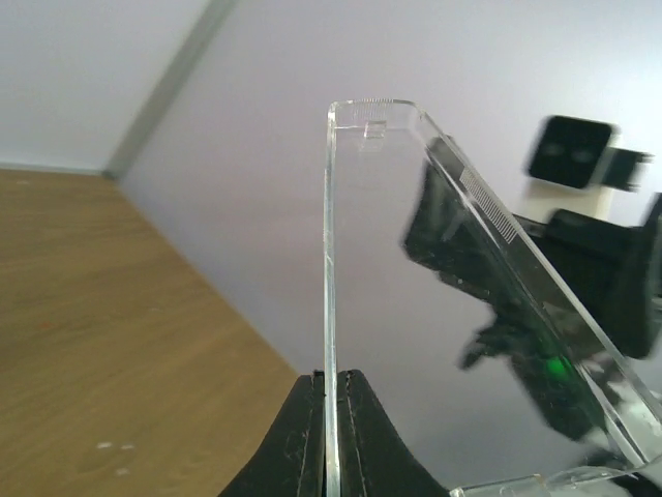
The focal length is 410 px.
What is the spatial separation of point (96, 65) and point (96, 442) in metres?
0.555

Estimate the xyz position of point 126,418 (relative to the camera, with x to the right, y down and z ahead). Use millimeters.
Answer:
(-218, 178, 432)

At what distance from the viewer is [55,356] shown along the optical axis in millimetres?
430

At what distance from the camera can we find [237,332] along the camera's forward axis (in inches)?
27.01

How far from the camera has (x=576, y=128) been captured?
0.248 metres

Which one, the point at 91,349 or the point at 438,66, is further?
the point at 438,66

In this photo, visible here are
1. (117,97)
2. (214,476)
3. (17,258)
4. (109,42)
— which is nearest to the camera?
(214,476)

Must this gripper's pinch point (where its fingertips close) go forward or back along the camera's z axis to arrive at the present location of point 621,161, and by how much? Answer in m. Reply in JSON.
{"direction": "forward", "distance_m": 0.144}

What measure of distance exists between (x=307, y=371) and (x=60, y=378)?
1.372 feet

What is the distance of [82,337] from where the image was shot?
0.471m

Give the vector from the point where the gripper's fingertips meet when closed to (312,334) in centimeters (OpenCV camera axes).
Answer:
(-3.1, 11.7, 65.4)

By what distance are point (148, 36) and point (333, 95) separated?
12.69 inches

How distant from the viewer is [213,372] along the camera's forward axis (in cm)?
57.6

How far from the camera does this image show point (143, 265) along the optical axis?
65.0cm

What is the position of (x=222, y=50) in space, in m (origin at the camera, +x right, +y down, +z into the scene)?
(-0.194, -0.368, 0.732)

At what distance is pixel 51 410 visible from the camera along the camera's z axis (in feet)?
1.266

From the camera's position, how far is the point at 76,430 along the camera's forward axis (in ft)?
1.271

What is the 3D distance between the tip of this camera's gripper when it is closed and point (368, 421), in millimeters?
29

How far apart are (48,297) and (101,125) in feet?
1.267

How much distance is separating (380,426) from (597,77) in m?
0.702

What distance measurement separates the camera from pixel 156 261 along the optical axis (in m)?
0.681

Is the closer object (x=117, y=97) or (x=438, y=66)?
(x=438, y=66)

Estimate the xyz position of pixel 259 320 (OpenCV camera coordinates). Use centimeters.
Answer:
(-13.0, 12.5, 75.1)

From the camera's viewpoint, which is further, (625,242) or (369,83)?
(369,83)

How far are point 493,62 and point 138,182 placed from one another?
68.8cm

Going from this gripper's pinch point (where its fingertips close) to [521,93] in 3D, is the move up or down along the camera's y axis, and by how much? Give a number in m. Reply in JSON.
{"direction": "up", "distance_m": 0.276}

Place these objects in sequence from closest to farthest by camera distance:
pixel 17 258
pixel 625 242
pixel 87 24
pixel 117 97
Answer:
pixel 625 242 → pixel 17 258 → pixel 87 24 → pixel 117 97
